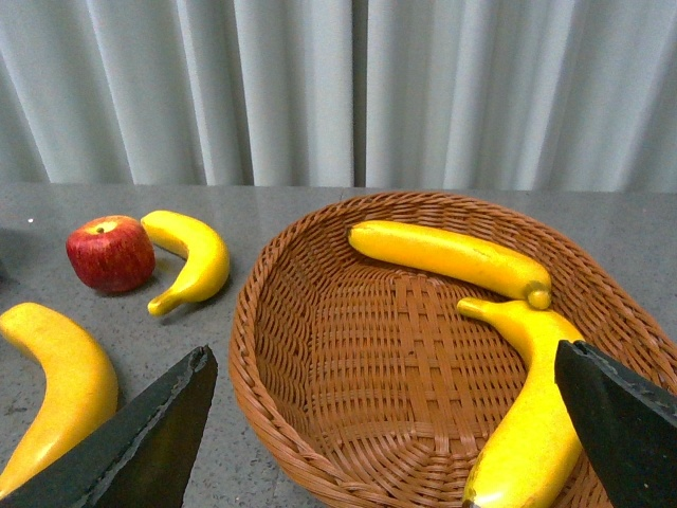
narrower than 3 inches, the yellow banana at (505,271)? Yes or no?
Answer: yes
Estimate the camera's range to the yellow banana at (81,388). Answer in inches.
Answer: about 10 inches
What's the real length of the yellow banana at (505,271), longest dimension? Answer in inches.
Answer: about 7 inches
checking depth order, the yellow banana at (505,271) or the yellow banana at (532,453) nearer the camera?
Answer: the yellow banana at (532,453)
